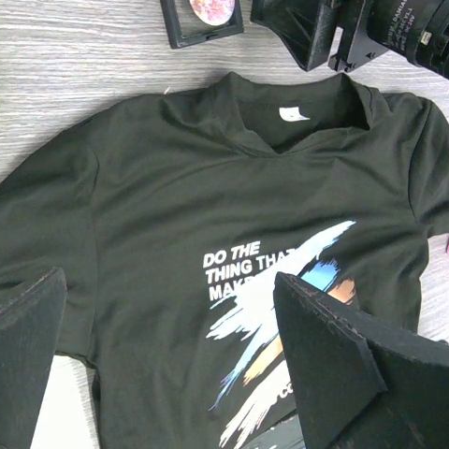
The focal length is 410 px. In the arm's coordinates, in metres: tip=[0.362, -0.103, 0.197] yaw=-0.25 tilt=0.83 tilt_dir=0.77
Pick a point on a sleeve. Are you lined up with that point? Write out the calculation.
Sleeve: at (24, 233)
Going straight down, the gripper lands at: (58, 214)
Error right in the picture ≈ -0.024 m
Error up in the picture ≈ -0.010 m
Picture right, in the arm's axes = (cos(yaw), sin(yaw)) = (cos(-0.25), sin(-0.25)) = (0.969, -0.247)
Picture up, in the arm's axes = (-sin(yaw), cos(yaw)) = (0.247, 0.969)
Move = error right * picture right + error up * picture up = -0.024 * (0.969, -0.247) + (-0.010) * (0.247, 0.969) = (-0.026, -0.004) m
New position = tip + move = (0.362, -0.103) + (-0.026, -0.004) = (0.336, -0.107) m
Length of the move = sqrt((-0.026)^2 + (-0.004)^2) = 0.026 m
Lined up (within 0.02 m)? 0.026 >= 0.02, so no
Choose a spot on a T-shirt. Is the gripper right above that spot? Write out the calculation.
T-shirt: at (223, 184)
Going straight down, the gripper lands at: (58, 214)
Error right in the picture ≈ 0.155 m
Error up in the picture ≈ 0.012 m
Picture right, in the arm's axes = (cos(yaw), sin(yaw)) = (cos(-0.25), sin(-0.25)) = (0.969, -0.247)
Picture up, in the arm's axes = (-sin(yaw), cos(yaw)) = (0.247, 0.969)
Move = error right * picture right + error up * picture up = 0.155 * (0.969, -0.247) + 0.012 * (0.247, 0.969) = (0.153, -0.027) m
New position = tip + move = (0.362, -0.103) + (0.153, -0.027) = (0.515, -0.130) m
Length of the move = sqrt(0.153^2 + (-0.027)^2) = 0.155 m
Lined up (within 0.02 m)? 0.155 >= 0.02, so no
